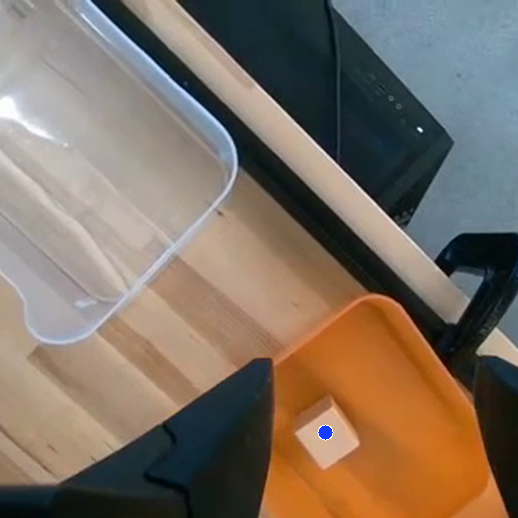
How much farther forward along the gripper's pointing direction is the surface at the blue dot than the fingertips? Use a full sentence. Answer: The remaining forward travel before the fingers are even with the surface at the blue dot is 187 mm.
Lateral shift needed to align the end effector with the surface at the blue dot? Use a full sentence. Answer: The left/right displacement of the surface at the blue dot relative to the tool tip is 14 mm to the left.
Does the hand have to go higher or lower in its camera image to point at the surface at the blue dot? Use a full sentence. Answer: As shown by the wrist cam, the gripper reaches the surface at the blue dot in aim by moving down.
